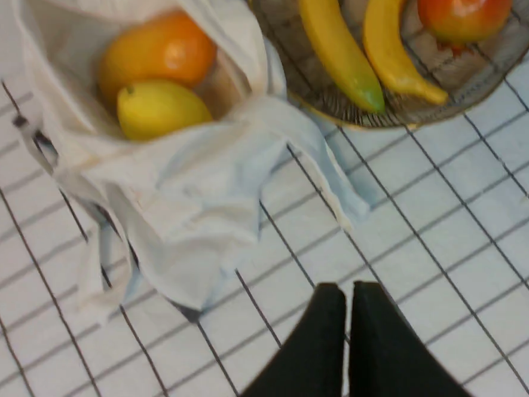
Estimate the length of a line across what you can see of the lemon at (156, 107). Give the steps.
Physical span ≈ 5.8 cm
Edges: (118, 119), (195, 95)
Span in the image = √((195 - 118)² + (119 - 95)²) = 81 px
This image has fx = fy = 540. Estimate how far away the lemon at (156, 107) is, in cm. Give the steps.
Distance from the camera = focal length · physical span / span in the image = 540 · 5.8 / 81 = 38.7 cm
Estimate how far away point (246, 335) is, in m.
0.433
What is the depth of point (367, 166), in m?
0.463
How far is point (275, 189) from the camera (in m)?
0.464
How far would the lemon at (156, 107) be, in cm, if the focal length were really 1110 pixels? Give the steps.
Distance from the camera = focal length · physical span / span in the image = 1110 · 5.8 / 81 = 79.5 cm
